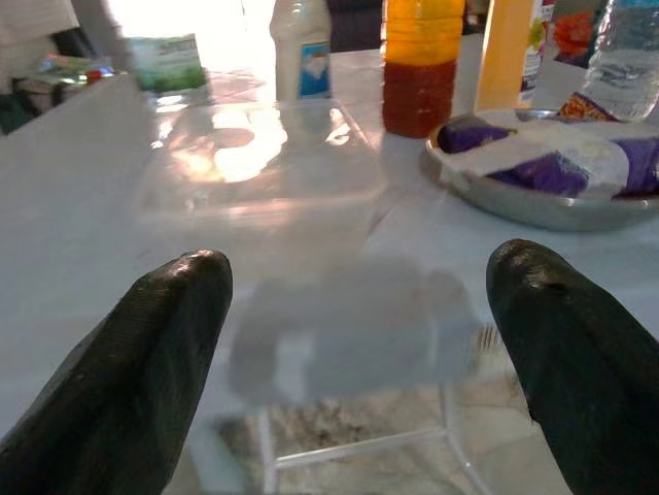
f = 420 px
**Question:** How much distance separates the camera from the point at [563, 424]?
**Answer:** The point at [563, 424] sits about 71 millimeters away.

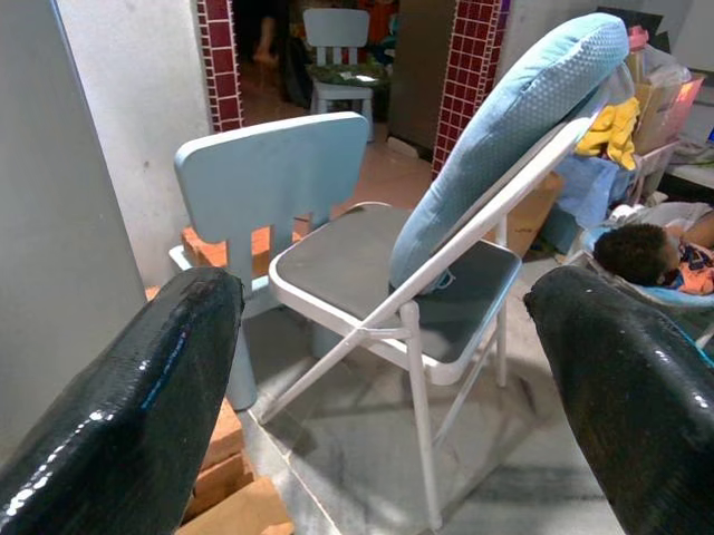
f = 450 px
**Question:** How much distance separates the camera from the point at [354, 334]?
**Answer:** The point at [354, 334] sits about 681 millimeters away.

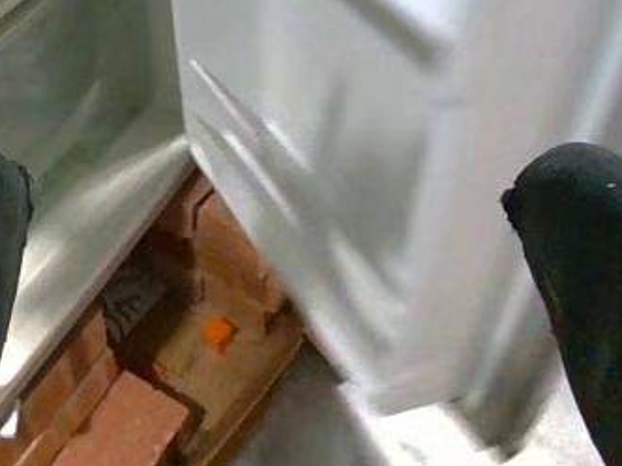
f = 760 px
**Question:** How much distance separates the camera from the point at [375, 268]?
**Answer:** The point at [375, 268] sits about 420 millimeters away.

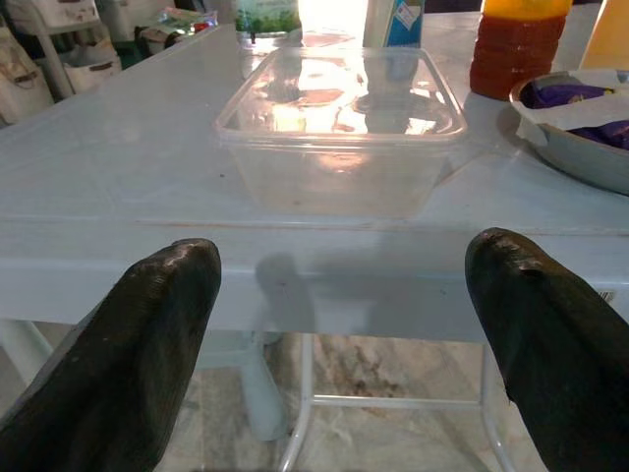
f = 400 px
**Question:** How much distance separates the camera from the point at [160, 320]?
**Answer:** The point at [160, 320] sits about 66 millimeters away.

